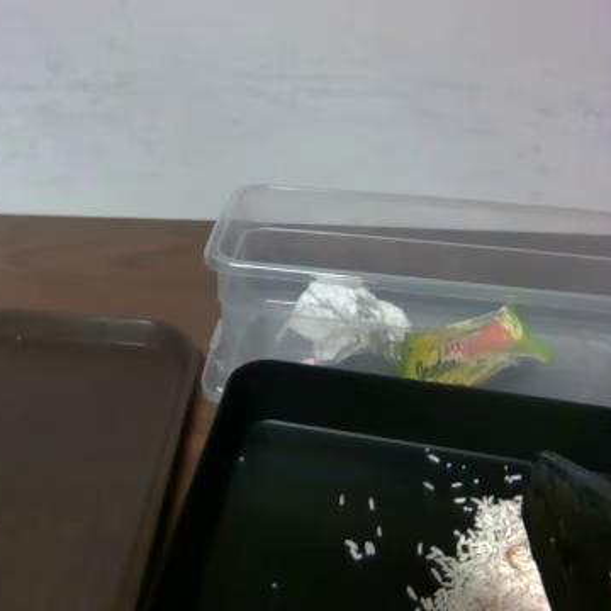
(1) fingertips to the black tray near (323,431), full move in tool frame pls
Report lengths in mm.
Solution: right by 49, down by 142, forward by 205
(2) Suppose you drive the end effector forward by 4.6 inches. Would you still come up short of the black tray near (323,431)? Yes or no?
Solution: yes
